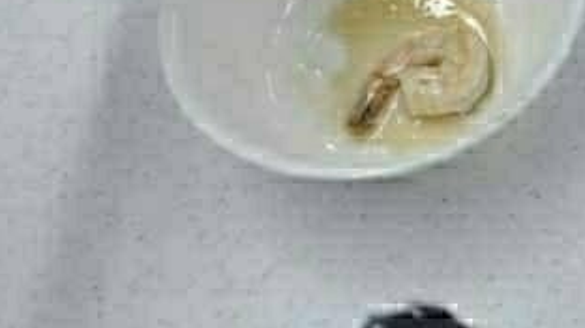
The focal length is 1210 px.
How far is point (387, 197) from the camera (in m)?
0.43
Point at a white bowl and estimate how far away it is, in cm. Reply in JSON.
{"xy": [235, 60], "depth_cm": 43.8}
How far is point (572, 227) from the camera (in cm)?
41.2
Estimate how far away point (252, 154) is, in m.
0.40
